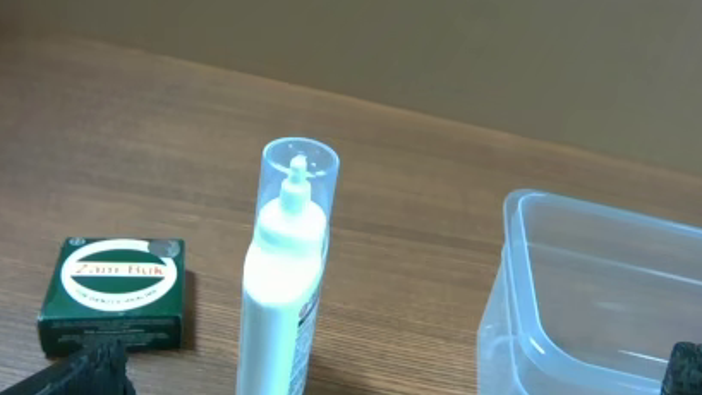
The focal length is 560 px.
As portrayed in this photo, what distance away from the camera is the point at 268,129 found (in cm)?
52.0

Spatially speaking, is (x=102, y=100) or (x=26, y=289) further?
(x=102, y=100)

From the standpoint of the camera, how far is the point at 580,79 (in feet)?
1.835

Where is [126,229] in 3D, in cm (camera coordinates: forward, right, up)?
(37.4, -14.4, -2.0)

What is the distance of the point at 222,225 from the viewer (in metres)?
0.392

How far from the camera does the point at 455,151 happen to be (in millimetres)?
543

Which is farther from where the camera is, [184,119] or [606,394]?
[184,119]

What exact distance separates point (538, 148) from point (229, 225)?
34.9 centimetres

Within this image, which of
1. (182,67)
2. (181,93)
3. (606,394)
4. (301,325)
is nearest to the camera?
(606,394)

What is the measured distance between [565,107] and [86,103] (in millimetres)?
467

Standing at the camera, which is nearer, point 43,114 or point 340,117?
point 43,114

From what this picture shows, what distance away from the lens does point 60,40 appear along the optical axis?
0.608m

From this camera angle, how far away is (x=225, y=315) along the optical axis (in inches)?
12.83

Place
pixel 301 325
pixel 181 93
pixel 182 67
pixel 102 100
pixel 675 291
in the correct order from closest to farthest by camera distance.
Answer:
pixel 301 325
pixel 675 291
pixel 102 100
pixel 181 93
pixel 182 67

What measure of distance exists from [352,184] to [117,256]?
0.662 feet

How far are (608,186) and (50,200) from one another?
481mm

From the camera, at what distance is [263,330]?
0.222 meters

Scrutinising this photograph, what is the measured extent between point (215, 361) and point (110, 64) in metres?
0.397

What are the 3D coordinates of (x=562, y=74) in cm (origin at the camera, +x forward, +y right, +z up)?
(56.0, 22.0, 12.8)

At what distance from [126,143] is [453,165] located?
0.283 meters

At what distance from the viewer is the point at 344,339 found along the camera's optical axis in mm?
324

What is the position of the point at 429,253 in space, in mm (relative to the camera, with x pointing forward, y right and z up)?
(404, 58, -40)

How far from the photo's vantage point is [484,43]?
0.555 m
